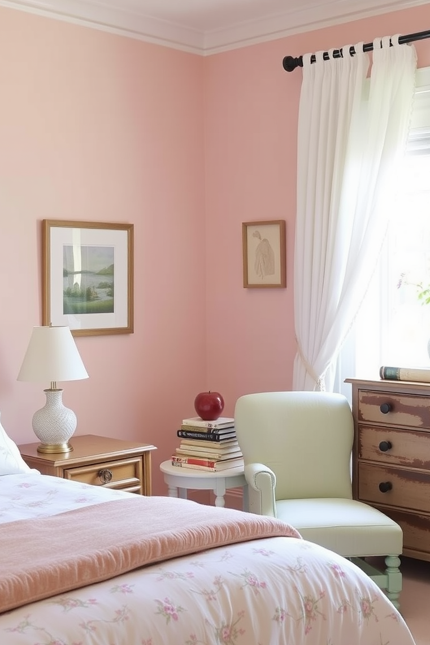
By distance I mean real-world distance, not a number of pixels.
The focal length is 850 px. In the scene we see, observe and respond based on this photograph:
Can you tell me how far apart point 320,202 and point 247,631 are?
2796 mm

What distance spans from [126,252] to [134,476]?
1.29m

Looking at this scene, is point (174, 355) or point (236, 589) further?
point (174, 355)

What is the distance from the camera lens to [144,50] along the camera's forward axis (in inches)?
188

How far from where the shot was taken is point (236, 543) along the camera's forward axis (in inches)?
91.9

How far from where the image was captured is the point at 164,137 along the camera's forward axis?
489 centimetres

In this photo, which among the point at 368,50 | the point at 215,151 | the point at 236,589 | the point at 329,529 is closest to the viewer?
the point at 236,589

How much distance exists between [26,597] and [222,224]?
3443mm

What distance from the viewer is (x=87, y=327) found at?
449cm

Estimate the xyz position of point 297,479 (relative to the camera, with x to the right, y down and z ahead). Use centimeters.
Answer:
(39, 73, 397)

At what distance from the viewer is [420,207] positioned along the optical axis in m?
4.44

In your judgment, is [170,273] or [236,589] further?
[170,273]

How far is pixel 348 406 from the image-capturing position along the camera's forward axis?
161 inches

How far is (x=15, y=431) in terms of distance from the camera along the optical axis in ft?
13.7

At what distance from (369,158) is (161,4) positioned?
136 cm

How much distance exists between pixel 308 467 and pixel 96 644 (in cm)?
231

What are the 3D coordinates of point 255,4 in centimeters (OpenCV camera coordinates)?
(21, -166, 452)

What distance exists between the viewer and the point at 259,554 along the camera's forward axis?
226 cm

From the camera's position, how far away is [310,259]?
14.7 ft

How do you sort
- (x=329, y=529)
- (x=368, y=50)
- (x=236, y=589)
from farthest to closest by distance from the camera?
1. (x=368, y=50)
2. (x=329, y=529)
3. (x=236, y=589)

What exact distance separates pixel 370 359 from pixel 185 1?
2.09 m

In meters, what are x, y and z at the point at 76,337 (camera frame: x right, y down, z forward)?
(-0.72, 0.08, 4.44)
